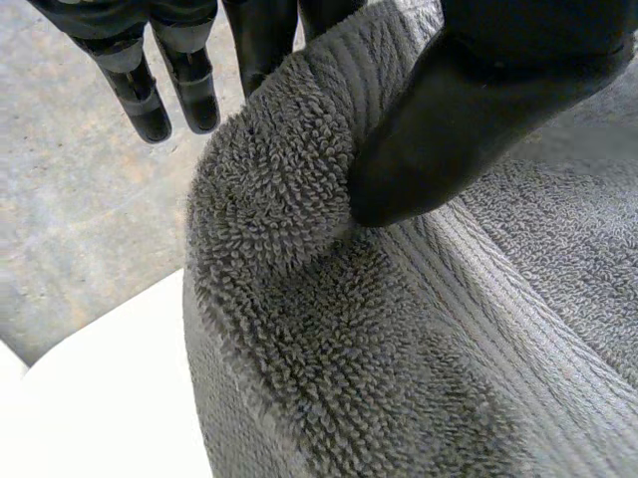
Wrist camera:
- further back: the spot at (79, 374) or the spot at (87, 340): the spot at (87, 340)
- the spot at (219, 44) z-depth: 53.1 centimetres
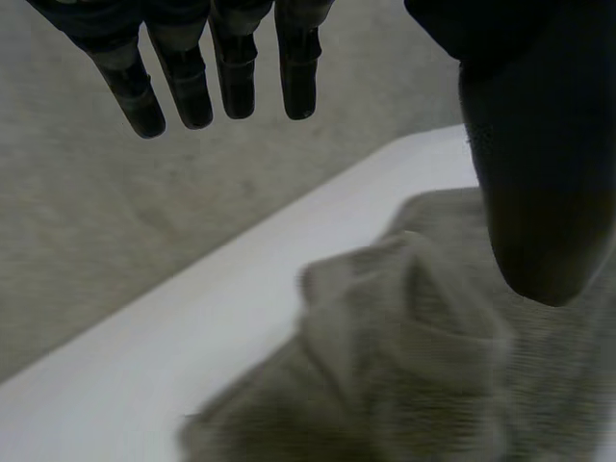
- further back: the spot at (332, 29) or the spot at (130, 266): the spot at (332, 29)
- the spot at (111, 223) z-depth: 58.7 centimetres
